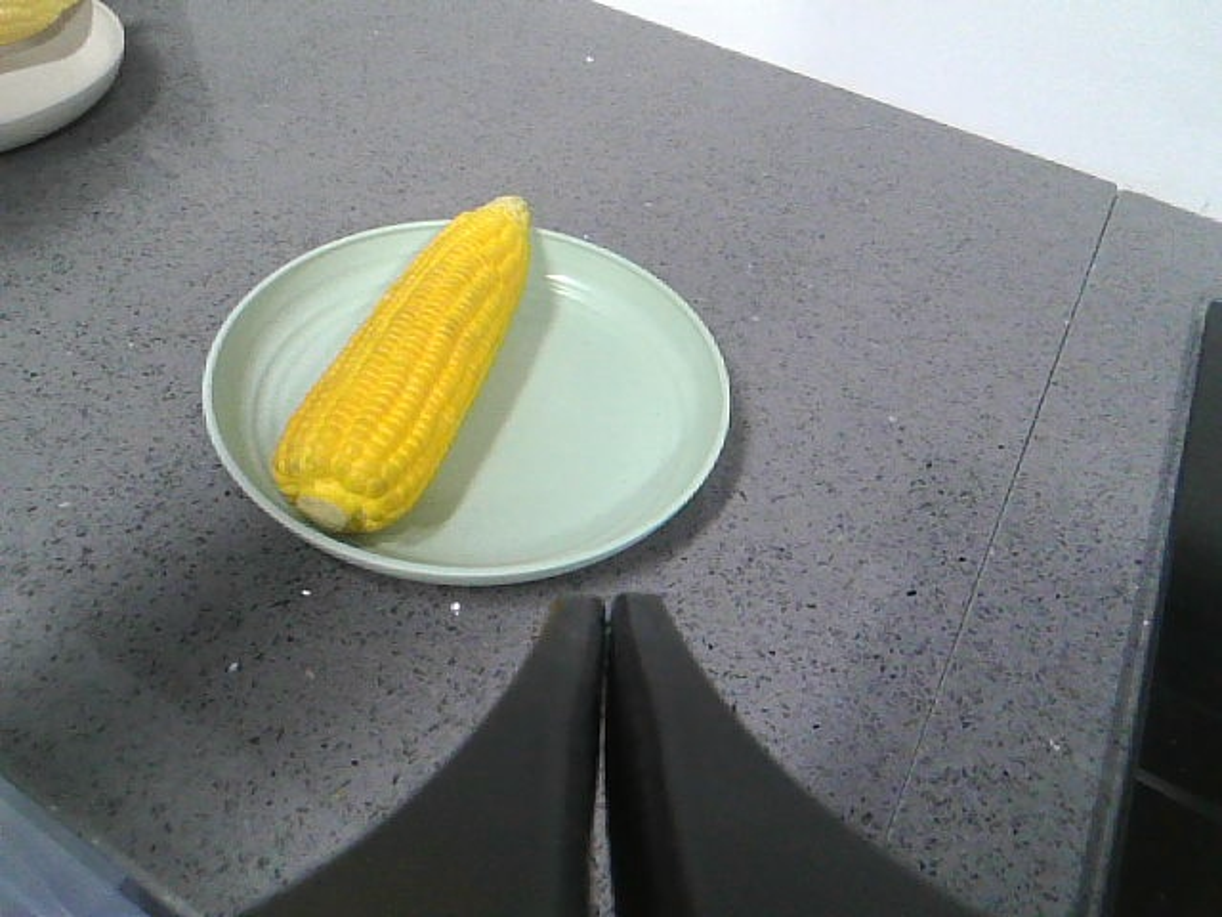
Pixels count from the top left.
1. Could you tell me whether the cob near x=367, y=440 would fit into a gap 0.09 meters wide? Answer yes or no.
yes
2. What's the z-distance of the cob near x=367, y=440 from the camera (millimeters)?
305 millimeters
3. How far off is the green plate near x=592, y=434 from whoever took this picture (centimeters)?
36.9 centimeters
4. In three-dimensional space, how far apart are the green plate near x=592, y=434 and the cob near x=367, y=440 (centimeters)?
9.6 centimeters
